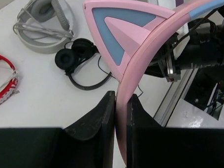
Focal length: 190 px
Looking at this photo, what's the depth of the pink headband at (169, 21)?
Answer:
About 10.2 centimeters.
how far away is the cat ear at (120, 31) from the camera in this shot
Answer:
About 10.8 centimeters.
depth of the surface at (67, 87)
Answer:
About 60.6 centimeters.
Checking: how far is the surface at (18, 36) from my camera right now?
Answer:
About 64.4 centimeters.
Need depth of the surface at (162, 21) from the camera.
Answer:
About 10.3 centimeters.
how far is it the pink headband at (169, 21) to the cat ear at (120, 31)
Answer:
About 2.8 centimeters.
